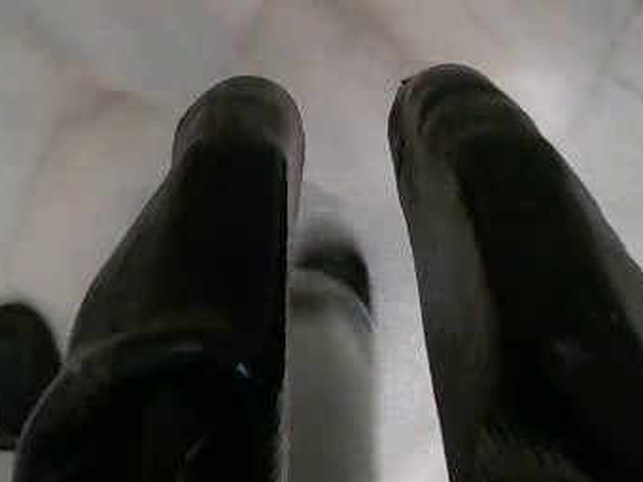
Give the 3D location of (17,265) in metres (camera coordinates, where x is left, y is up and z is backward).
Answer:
(0.266, -0.021, -0.679)

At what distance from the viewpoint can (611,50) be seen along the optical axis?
2.090ft

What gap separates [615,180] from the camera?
0.651 metres

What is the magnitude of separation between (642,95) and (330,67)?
0.263 m

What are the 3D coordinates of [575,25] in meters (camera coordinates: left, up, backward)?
(-0.212, 0.180, -0.635)

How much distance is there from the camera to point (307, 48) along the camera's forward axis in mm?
647

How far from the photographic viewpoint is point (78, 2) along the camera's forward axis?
651mm

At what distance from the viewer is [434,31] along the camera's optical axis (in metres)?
0.641

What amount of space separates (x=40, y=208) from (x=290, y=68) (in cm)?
24.8

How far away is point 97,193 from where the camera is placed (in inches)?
26.26

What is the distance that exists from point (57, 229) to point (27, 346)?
10.1 centimetres

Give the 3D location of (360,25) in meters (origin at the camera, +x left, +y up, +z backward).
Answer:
(-0.031, 0.182, -0.643)

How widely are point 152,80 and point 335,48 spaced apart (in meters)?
0.159

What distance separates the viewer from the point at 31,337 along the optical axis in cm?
66.8

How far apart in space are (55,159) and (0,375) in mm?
186

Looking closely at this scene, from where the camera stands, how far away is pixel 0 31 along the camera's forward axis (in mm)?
658

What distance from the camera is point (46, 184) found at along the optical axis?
0.669 meters
